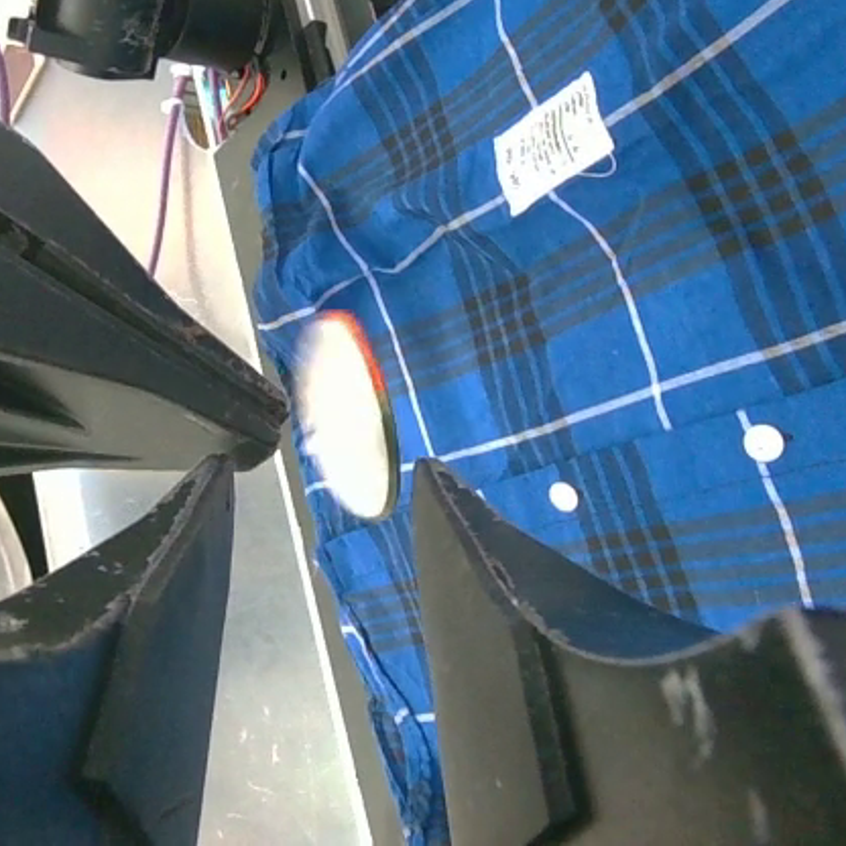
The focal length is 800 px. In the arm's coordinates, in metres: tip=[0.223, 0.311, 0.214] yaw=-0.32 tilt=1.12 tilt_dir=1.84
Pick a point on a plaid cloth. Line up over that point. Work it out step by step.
Plaid cloth: at (763, 257)
Going straight down, the gripper lands at: (754, 406)
Offset right in the image ≈ 0.004 m
Offset up in the image ≈ 0.053 m
Image right, in the arm's axes = (cos(yaw), sin(yaw)) = (cos(-0.32), sin(-0.32)) = (0.949, -0.315)
Image up, in the arm's axes = (-sin(yaw), cos(yaw)) = (0.315, 0.949)
Move = offset right · image right + offset up · image up = 0.004 · (0.949, -0.315) + 0.053 · (0.315, 0.949) = (0.020, 0.049) m
Target = tip + move = (0.223, 0.311) + (0.020, 0.049) = (0.243, 0.360) m
Distance to move = √(0.020² + 0.049²) = 0.053 m
Lined up before moving (within 0.02 m)? 0.053 ≥ 0.02, so no
